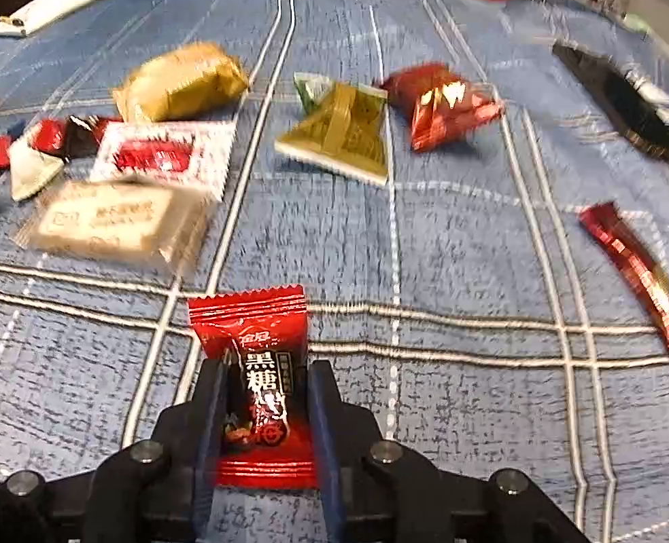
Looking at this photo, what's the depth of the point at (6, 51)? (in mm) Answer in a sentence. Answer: The point at (6, 51) has a depth from the camera of 322 mm.
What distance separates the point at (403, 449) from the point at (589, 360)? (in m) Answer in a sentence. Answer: The vector from the point at (403, 449) to the point at (589, 360) has a length of 0.11 m.
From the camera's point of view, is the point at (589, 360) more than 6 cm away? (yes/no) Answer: yes
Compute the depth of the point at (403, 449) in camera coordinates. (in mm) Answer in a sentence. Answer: The point at (403, 449) appears at a camera distance of 83 mm.
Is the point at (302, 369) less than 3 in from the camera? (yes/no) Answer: no
